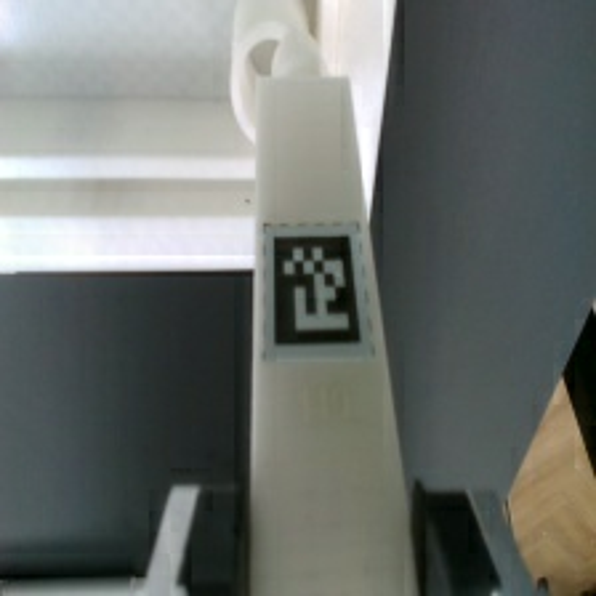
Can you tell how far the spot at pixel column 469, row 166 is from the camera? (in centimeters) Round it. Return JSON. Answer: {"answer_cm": 23}
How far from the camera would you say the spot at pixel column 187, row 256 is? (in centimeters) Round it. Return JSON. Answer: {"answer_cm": 21}
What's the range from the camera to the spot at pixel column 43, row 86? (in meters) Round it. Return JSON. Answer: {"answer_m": 0.20}
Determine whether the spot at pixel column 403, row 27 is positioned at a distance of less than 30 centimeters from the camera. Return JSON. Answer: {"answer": true}
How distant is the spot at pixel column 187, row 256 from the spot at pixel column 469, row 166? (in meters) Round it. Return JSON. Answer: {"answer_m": 0.15}
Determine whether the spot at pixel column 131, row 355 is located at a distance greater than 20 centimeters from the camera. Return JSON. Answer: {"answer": true}
